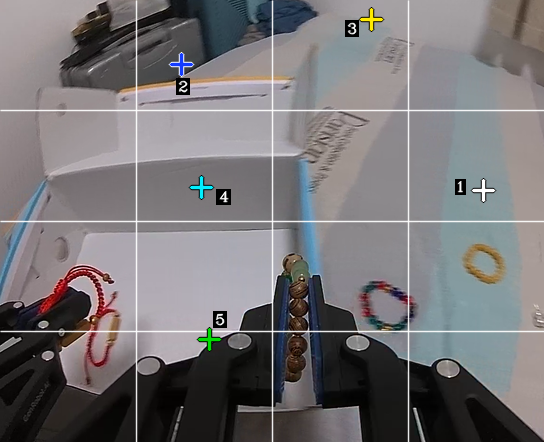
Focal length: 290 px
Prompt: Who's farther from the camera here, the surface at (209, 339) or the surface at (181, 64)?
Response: That's the surface at (181, 64).

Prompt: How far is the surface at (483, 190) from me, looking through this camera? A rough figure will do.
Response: Its depth is about 414mm.

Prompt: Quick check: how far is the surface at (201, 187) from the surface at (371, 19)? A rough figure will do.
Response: It's about 1099mm.

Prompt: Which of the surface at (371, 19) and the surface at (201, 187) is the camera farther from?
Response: The surface at (371, 19) is the more distant one.

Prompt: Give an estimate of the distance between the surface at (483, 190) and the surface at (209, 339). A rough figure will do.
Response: 490mm

